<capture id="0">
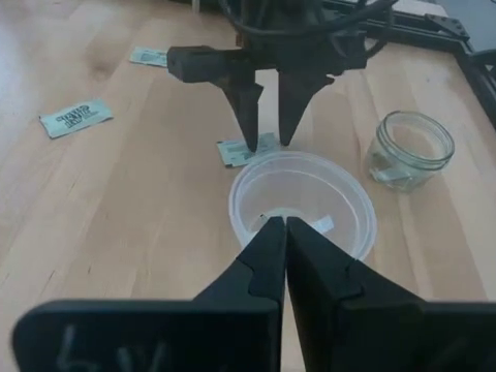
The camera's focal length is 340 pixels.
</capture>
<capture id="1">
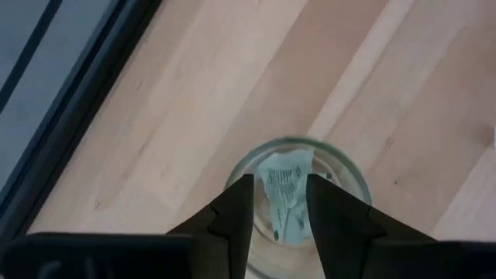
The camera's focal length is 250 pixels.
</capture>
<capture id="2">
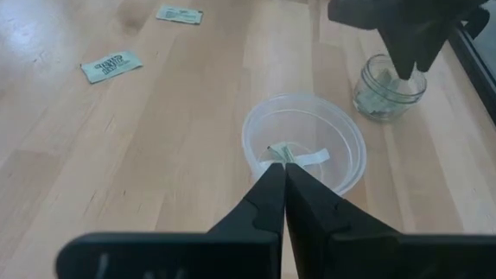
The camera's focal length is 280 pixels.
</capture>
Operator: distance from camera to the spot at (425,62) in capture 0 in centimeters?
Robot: about 50.6 centimeters
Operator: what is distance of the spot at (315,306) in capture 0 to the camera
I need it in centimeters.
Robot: about 7.5 centimeters
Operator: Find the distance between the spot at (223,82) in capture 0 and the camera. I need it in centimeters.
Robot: about 27.8 centimeters
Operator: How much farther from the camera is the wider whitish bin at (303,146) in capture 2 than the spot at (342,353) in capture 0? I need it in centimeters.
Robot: 23.2 centimeters
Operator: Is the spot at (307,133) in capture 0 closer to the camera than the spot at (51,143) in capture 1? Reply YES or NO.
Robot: NO
